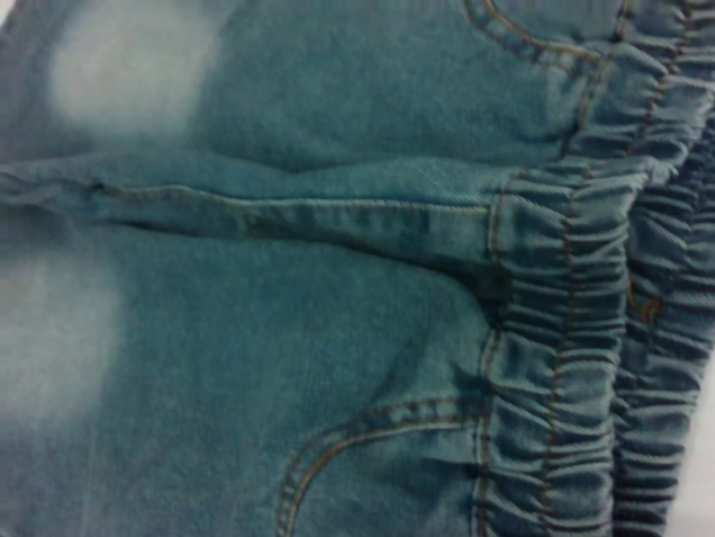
> The stitched pocket @ [369, 438] — depth in m? Round it.
Close to 0.23m.
> Tell me: the spot at [455, 419] or the spot at [175, 149], which is nearer the camera?
The spot at [455, 419] is closest.
> What depth does the camera see the waistband @ [571, 337] at in m? Round it.
It's roughly 0.21m from the lens.
> Looking at this photo, what's the depth of the spot at [472, 242] in m? Round it.
About 0.23m.
> What's the camera depth reading for the spot at [238, 251] in m? Round it.
0.29m from the camera.
> how far away is the spot at [612, 190] from the camera in this shot
[m] Round it.
Close to 0.20m.
> Depth reading at the spot at [682, 18] in m? Round it.
Roughly 0.22m.
